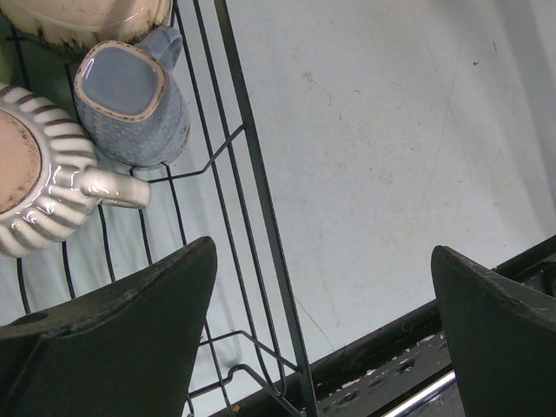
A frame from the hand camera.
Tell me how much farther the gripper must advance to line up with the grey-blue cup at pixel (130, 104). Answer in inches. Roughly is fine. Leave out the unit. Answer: 4
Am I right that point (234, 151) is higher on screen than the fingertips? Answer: yes
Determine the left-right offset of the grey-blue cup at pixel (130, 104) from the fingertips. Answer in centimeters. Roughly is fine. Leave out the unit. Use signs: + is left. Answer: 11
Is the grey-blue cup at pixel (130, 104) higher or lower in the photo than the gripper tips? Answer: higher
